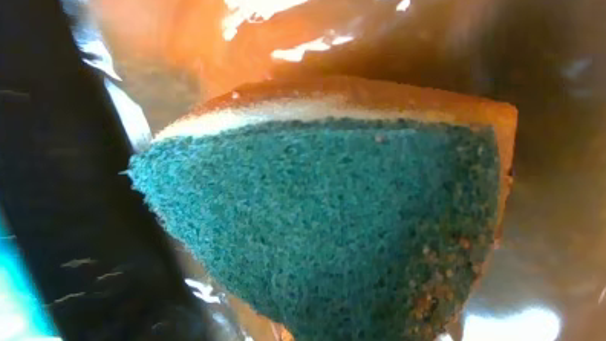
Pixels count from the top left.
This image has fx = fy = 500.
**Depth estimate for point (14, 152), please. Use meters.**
0.107m.

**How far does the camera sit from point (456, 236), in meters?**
0.072m.

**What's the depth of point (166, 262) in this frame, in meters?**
0.134m.

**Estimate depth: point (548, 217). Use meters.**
0.110m.

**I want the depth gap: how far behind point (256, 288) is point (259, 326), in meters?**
0.065m.

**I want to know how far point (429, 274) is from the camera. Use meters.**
0.072m.

